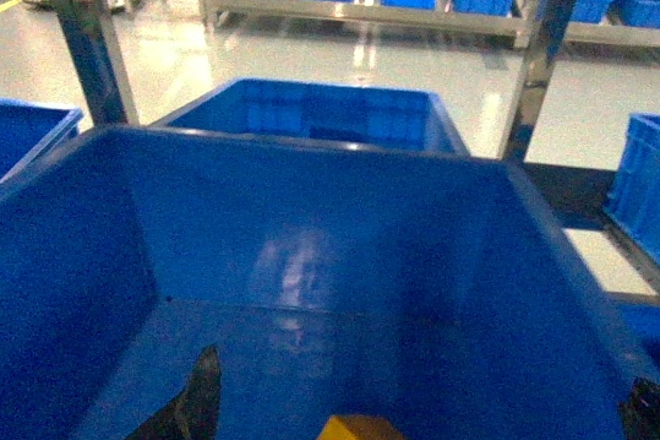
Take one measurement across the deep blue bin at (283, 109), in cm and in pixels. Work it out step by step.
True size ≈ 33.5 cm
Opposite edges: (192, 102), (453, 123)
Apparent size = sqrt((453 - 192)^2 + (123 - 102)^2) = 262 px
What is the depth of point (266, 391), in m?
0.408
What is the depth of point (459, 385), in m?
0.426
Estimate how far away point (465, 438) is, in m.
0.383
